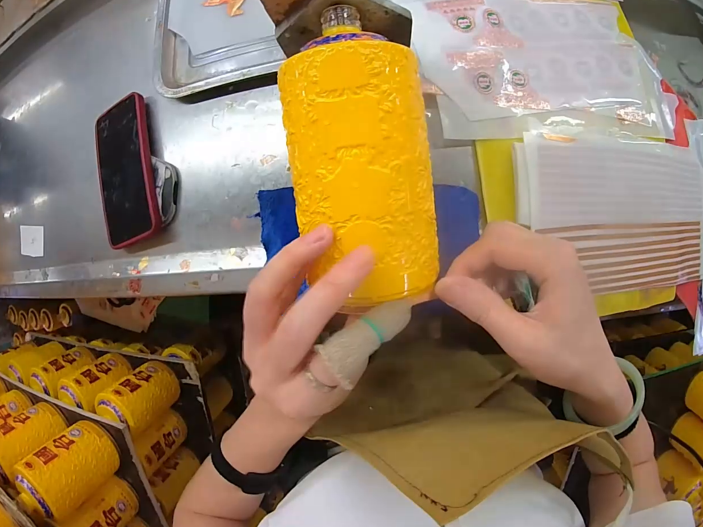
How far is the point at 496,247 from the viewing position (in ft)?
0.65

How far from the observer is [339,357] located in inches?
6.59

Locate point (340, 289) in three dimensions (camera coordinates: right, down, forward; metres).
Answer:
(-0.006, 0.013, 0.170)

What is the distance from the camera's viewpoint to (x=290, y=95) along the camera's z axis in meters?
0.18

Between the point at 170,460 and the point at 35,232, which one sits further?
the point at 170,460

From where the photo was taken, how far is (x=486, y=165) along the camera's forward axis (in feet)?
0.95

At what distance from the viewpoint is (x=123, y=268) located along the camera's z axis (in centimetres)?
34.1

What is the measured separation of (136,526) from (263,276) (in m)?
0.53

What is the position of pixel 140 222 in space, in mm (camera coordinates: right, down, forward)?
(-214, -41, 311)

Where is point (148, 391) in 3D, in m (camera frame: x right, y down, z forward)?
(-0.321, 0.208, 0.468)

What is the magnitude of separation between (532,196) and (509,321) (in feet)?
0.46

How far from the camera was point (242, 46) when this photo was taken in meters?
0.31

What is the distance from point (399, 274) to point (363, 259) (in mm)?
31

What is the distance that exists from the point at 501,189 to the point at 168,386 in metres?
0.57

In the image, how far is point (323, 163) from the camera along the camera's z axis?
17.7 cm

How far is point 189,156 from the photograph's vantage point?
322 mm

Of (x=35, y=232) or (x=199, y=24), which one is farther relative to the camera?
(x=35, y=232)

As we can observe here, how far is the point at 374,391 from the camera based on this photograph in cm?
34.3

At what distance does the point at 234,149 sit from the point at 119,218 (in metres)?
0.15

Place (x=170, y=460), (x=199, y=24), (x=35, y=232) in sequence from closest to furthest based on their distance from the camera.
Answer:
(x=199, y=24) → (x=35, y=232) → (x=170, y=460)

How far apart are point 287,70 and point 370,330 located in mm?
150

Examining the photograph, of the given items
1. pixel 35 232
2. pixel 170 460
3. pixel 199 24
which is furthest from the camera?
pixel 170 460
